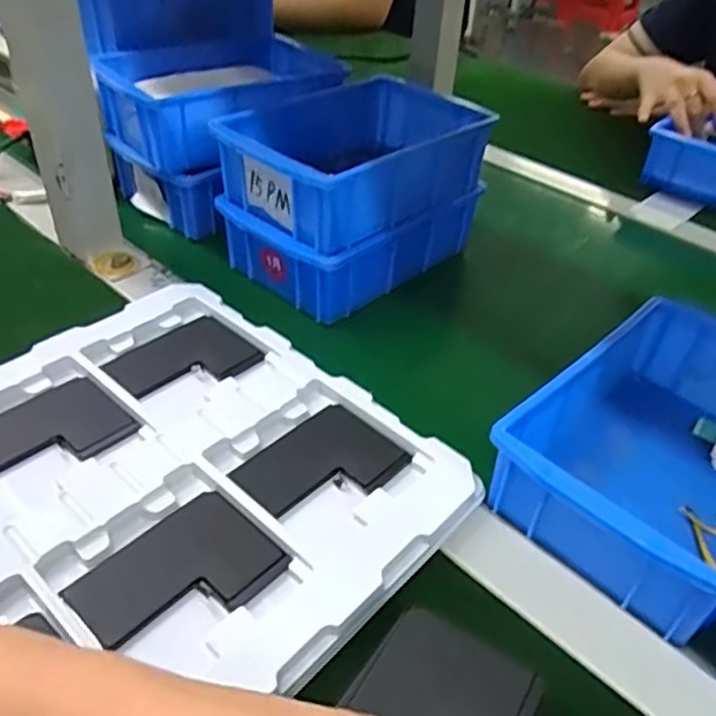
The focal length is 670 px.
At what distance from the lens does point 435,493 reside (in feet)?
1.220

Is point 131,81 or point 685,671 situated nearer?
point 685,671

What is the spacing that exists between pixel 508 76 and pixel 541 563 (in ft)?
3.019

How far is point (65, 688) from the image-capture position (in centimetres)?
19.1

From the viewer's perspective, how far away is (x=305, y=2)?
111.0 cm

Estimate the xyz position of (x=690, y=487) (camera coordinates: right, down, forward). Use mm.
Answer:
(201, 78, 403)

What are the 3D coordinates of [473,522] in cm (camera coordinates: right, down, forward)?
(6.7, 9.4, 38.2)

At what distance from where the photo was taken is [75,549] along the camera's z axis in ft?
1.097

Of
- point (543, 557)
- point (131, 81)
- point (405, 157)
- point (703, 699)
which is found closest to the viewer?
point (703, 699)

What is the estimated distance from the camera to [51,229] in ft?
2.129

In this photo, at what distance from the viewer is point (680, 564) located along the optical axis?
29.6 cm

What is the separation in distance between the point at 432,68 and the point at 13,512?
64.5 cm

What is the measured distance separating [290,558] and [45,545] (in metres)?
0.122

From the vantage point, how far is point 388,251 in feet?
1.695

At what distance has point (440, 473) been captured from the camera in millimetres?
384

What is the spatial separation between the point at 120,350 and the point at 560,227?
42.8 centimetres

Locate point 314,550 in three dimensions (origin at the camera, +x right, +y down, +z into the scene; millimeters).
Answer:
(-22, 100, 344)

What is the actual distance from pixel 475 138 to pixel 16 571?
43.2 cm

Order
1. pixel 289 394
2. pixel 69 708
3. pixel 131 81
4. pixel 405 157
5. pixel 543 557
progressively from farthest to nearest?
pixel 131 81 → pixel 405 157 → pixel 289 394 → pixel 543 557 → pixel 69 708

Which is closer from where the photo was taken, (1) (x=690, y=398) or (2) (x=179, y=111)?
(1) (x=690, y=398)

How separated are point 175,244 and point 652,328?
1.388 feet

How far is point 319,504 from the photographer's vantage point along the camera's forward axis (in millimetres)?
371

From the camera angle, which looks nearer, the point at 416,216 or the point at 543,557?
the point at 543,557
